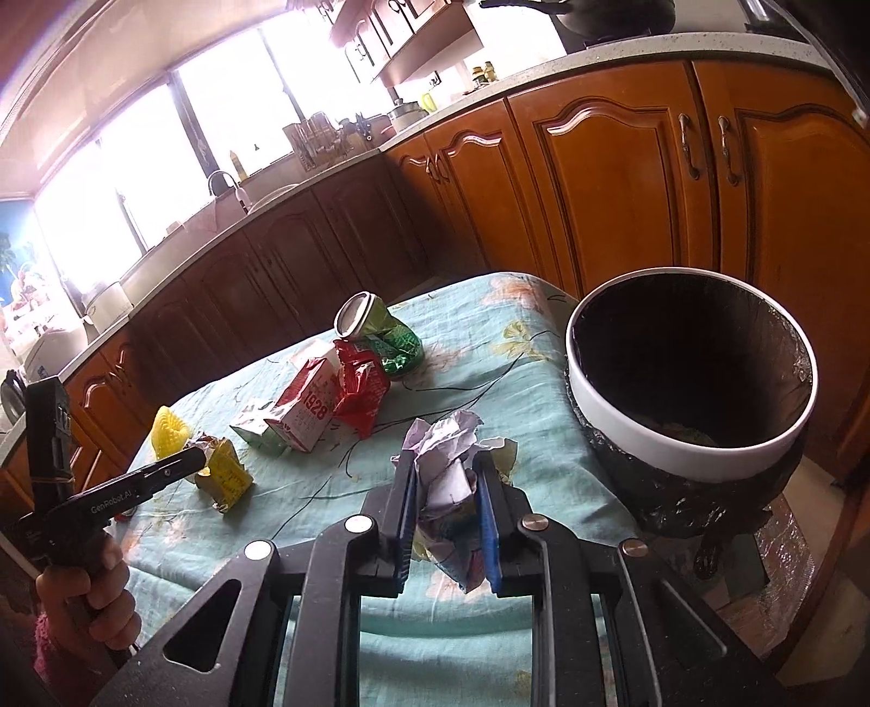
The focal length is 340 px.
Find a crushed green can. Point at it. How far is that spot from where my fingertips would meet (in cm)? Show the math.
Where the fingertips would meet: pixel (443, 466), depth ≈ 12.9 cm
Crushed green can: pixel (364, 320), depth ≈ 26.7 cm
Ahead = object depth - fingertip depth = 26.7 - 12.9 = 13.8 cm
Right of the fingertips ≈ -6.3 cm
Down from the fingertips ≈ -7.9 cm
Total distance = √(ahead² + right² + down²) = √(13.8² + (-6.3)² + (-7.9)²) = 17.1 cm
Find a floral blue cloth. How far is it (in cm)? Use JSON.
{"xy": [436, 644], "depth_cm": 12.3}
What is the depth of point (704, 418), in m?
0.25
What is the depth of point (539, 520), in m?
0.08
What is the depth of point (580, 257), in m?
0.72
